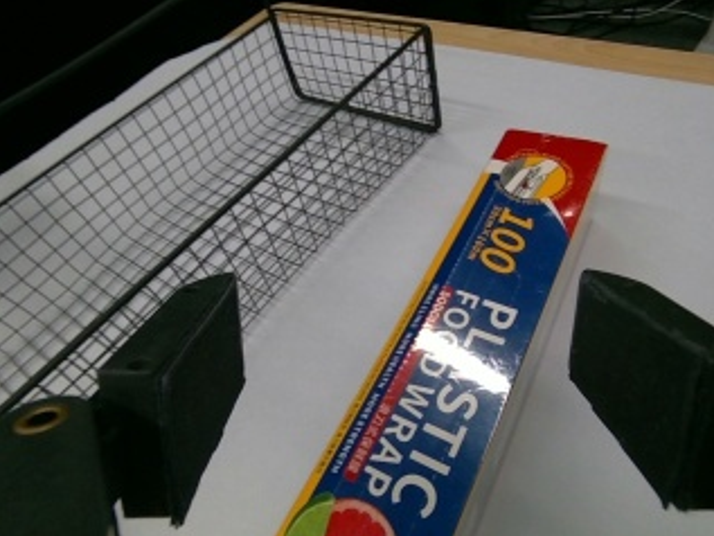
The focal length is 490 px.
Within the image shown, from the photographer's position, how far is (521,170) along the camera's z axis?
9.38 inches

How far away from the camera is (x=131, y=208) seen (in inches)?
15.15

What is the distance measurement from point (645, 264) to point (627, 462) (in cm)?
10.7

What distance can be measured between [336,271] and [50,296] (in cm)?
20.3

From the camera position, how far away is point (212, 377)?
0.081m

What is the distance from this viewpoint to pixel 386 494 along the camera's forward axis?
0.158m

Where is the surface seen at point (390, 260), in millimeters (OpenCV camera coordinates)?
(20, -5, 293)

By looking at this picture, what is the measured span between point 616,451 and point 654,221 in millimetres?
137

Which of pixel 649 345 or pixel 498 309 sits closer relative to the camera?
pixel 649 345

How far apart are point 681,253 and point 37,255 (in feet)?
1.406

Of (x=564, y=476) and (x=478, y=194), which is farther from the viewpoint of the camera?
(x=478, y=194)

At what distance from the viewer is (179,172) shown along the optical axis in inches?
15.82

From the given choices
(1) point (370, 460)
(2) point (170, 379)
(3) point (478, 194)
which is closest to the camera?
(2) point (170, 379)

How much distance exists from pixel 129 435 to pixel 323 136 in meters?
0.331

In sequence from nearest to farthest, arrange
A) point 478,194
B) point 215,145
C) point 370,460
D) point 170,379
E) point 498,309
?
point 170,379
point 370,460
point 498,309
point 478,194
point 215,145

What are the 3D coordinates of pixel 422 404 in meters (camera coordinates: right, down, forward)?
(0.023, 0.049, 0.175)

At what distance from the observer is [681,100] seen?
0.330 metres

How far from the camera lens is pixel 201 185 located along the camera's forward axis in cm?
38.1

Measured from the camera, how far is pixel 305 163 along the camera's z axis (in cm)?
37.0

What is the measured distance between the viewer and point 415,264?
28.7 cm

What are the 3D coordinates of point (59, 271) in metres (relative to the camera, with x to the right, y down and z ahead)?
(-0.212, 0.002, 0.352)

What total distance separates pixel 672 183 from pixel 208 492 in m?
0.304
